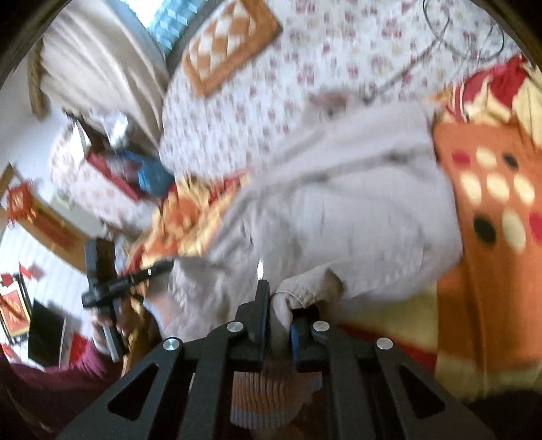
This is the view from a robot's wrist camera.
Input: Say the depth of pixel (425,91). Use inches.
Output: 10.9
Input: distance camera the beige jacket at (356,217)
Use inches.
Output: 9.0
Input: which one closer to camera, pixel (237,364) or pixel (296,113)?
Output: pixel (237,364)
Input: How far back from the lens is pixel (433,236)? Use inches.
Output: 5.8
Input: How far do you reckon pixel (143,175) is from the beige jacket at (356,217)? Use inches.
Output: 48.5
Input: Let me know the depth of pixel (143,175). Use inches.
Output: 40.6
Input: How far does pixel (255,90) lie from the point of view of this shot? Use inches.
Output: 20.4
